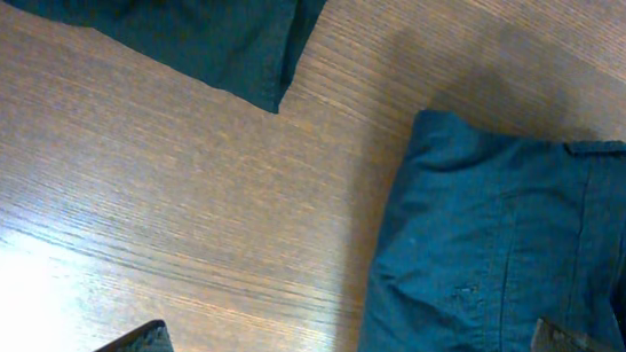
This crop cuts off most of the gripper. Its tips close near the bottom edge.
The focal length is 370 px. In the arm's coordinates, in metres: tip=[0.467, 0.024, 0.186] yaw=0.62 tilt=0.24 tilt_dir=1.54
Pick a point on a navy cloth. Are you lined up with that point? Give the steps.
Navy cloth: pixel (515, 211)
Where the gripper would land: (316, 184)
Error right in the picture ≈ 0.135 m
Error up in the picture ≈ -0.012 m
Picture right, in the arm's axes = (cos(yaw), sin(yaw)) = (cos(0.62), sin(0.62)) = (0.814, 0.581)
Picture up, in the arm's axes = (-sin(yaw), cos(yaw)) = (-0.581, 0.814)
Move = error right × picture right + error up × picture up = 0.135 × (0.814, 0.581) + (-0.012) × (-0.581, 0.814) = (0.117, 0.069) m
New position = tip + move = (0.467, 0.024) + (0.117, 0.069) = (0.584, 0.093) m
Length of the move = √(0.117² + 0.069²) = 0.136 m
Lined up (within 0.02 m)? 0.136 ≥ 0.02, so no
